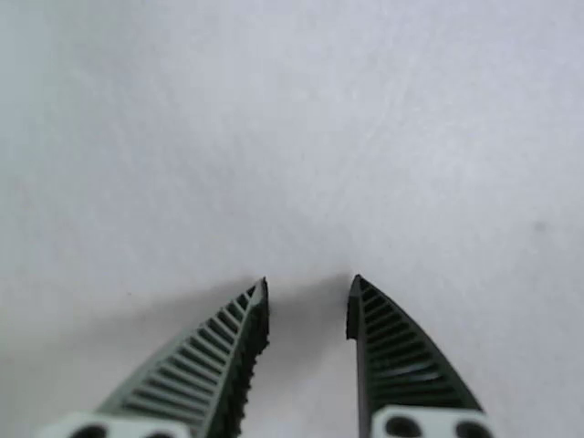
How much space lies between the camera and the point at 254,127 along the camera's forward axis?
0.127m

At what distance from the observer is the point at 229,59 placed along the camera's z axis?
0.128m

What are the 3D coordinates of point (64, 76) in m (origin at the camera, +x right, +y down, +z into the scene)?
(-0.067, -0.042, 0.121)

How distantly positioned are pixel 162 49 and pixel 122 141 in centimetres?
3.1

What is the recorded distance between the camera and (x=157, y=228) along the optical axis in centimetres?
12.2

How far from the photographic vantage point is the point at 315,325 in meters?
0.126

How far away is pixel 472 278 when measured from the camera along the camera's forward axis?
0.133m

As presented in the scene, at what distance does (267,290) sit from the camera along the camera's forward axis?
4.84 inches

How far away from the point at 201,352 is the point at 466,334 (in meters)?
0.085

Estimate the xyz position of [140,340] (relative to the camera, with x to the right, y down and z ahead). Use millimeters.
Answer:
(-44, 35, 119)

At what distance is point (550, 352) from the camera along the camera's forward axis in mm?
134

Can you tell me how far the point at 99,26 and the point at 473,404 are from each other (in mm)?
138

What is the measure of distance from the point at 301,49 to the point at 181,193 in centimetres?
5.9

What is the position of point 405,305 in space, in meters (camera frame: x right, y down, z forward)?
(0.036, 0.027, 0.130)

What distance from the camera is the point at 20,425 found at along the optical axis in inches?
4.48

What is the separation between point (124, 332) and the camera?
11.9 centimetres

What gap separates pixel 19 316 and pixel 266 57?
0.104 m

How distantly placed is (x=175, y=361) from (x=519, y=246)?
0.112 m
